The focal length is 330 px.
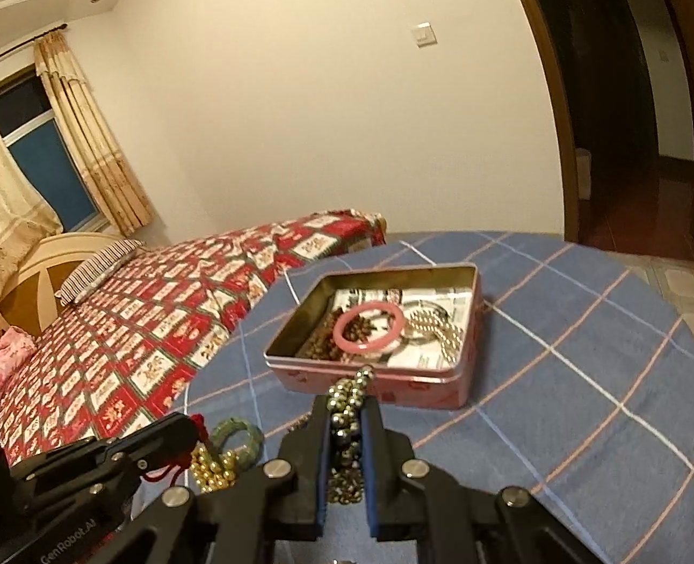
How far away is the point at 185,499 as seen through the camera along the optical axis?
5.6 cm

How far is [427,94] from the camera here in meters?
1.21

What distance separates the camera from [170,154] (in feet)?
6.94

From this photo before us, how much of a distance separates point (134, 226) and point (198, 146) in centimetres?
70.5

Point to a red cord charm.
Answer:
(174, 467)

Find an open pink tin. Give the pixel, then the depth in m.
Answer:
(421,381), 0.237 m

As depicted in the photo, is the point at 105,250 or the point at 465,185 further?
the point at 105,250

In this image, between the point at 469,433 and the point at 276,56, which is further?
the point at 276,56

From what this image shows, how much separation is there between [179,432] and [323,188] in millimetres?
1730

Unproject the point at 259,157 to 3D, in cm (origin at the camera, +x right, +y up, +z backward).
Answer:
(-51.7, 75.8, -183.5)

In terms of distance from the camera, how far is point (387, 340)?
0.32 meters

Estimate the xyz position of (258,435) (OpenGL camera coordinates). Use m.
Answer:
(-0.085, -0.145, -0.283)

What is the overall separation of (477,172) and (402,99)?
1.488 feet

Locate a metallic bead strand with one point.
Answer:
(346,402)

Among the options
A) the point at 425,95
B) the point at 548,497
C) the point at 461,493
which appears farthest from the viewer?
the point at 425,95

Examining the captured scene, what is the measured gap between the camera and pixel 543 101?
978 mm

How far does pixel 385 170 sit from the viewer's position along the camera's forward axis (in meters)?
1.53

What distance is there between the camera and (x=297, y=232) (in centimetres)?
73.6

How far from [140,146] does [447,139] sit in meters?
2.08

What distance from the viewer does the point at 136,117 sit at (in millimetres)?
1858
